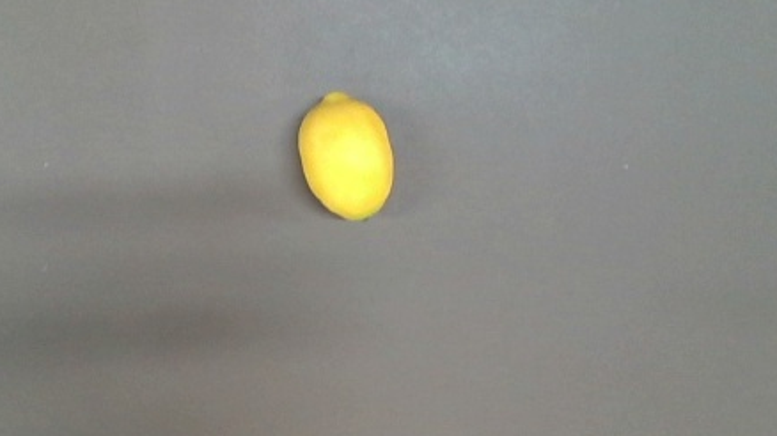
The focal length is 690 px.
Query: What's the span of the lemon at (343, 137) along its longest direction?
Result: It comes to about 9.3 cm.
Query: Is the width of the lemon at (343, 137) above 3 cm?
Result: yes
